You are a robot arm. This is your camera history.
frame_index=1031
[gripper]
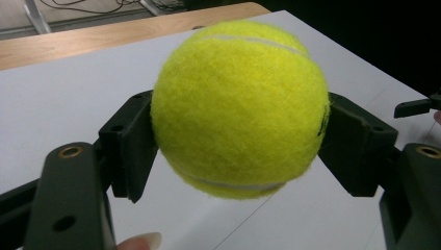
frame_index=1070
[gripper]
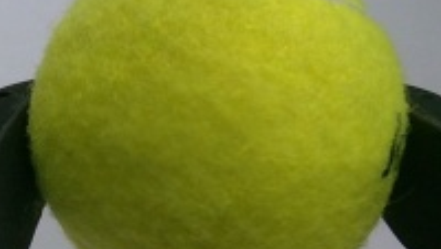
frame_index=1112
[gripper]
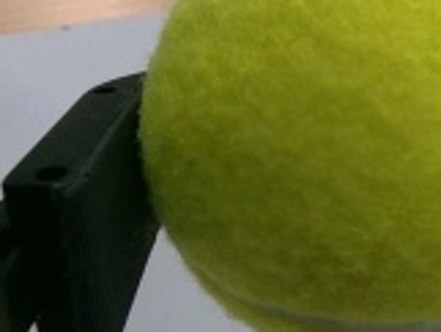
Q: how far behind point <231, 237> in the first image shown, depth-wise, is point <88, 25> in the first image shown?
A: My estimate is 135.9 centimetres.
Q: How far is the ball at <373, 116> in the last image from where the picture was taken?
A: Maybe 7.1 centimetres.
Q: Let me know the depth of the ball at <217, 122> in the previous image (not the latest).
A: Roughly 7.3 centimetres from the viewpoint.
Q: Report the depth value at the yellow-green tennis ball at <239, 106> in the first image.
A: Its depth is about 7.3 centimetres.
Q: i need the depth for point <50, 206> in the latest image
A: Roughly 7.9 centimetres.
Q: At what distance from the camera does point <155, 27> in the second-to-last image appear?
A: Around 7.4 centimetres.
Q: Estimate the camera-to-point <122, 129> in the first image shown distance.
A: Its depth is about 7.7 centimetres.
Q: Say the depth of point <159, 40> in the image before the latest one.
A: Roughly 7.4 centimetres.
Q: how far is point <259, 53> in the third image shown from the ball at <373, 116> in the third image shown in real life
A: Estimated: 1.7 centimetres.
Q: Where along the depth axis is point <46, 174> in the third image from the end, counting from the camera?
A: 6.2 centimetres or so.
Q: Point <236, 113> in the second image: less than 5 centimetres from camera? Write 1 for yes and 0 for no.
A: 0
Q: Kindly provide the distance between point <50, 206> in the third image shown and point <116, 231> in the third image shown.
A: Approximately 1.4 centimetres.
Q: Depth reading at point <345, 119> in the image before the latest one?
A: That's 7.8 centimetres.
